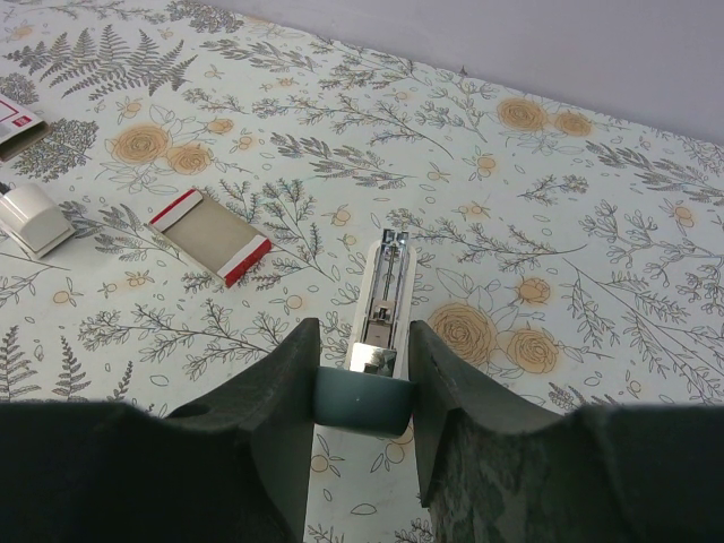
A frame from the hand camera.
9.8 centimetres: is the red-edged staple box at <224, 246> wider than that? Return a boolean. False
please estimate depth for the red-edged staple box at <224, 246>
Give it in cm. Somewhere near 27.2 centimetres.
